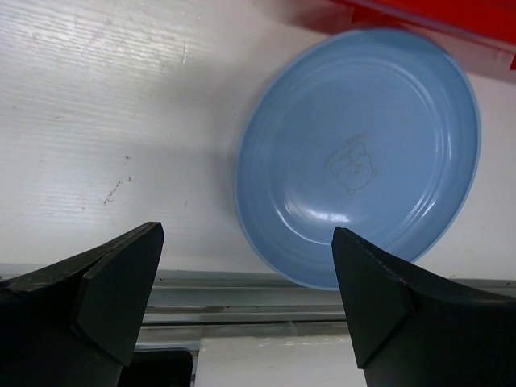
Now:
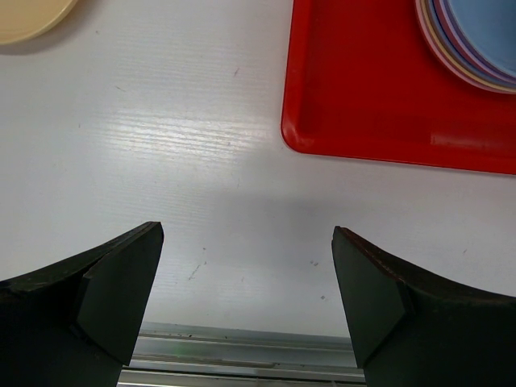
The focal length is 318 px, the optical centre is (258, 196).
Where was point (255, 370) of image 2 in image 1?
[200, 316]
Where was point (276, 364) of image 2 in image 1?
[226, 308]
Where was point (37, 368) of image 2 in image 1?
on the gripper
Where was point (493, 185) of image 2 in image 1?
[502, 96]
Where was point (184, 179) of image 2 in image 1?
[89, 39]
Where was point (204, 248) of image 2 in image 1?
[127, 157]
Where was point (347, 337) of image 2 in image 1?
[312, 273]
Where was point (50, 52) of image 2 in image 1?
out of view
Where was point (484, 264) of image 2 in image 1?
[469, 191]
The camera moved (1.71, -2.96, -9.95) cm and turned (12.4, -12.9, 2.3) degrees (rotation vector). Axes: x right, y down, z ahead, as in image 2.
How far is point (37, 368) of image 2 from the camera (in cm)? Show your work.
Match in image 1: it moves with the camera, so can't triangulate
Depth ≈ 7.1 cm
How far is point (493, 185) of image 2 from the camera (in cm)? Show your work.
Match in image 1: (502, 96)
Lens distortion: small
Without the rotation = (502, 96) rotated by (-12.4, 12.9, -2.3) degrees = (619, 141)
Disparity in x = 619 − 493 = 126 px
Pixels from centre = 619 − 258 = 361 px
Depth = (focal length × move right − pixels from centre × move ahead) / disparity = (318 × 1.71 − 361 × (-9.95)) / 126 = (543.78 − (-3591.95)) / 126 = 4135.73 / 126 = 32.8 cm
